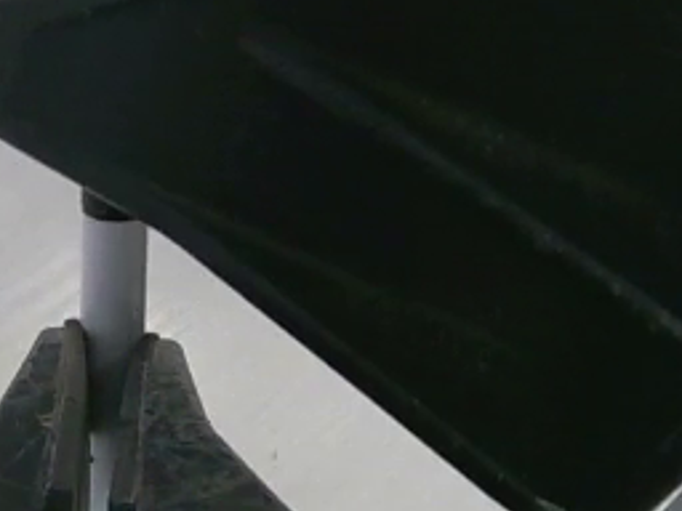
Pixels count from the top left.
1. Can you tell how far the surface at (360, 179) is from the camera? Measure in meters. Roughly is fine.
about 0.09 meters
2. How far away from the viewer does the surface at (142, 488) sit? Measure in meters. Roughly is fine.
about 0.09 meters
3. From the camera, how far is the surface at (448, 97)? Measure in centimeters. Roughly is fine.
about 9 centimeters
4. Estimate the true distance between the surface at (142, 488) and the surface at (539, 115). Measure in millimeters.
about 45 millimeters
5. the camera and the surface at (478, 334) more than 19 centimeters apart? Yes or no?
no
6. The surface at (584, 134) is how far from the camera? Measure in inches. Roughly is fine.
about 3 inches
